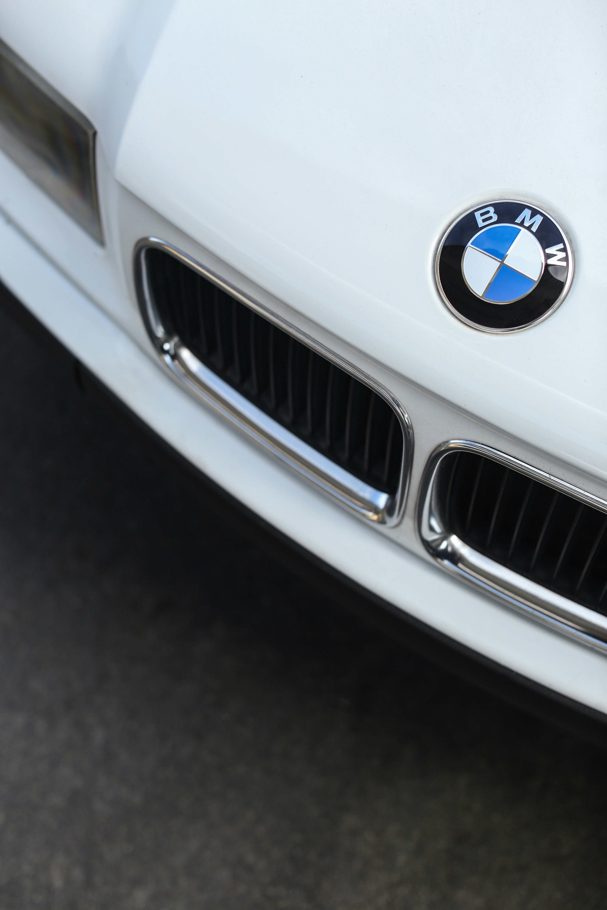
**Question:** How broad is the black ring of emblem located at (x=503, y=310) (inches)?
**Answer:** 3.2 inches

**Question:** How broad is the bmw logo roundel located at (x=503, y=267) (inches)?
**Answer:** 3.2 inches

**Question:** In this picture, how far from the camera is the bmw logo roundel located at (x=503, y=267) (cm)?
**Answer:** 77.2 centimeters

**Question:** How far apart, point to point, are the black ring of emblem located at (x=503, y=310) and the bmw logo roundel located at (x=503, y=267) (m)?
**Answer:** 0.026 meters

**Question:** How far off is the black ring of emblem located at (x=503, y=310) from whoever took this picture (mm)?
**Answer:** 772 millimeters

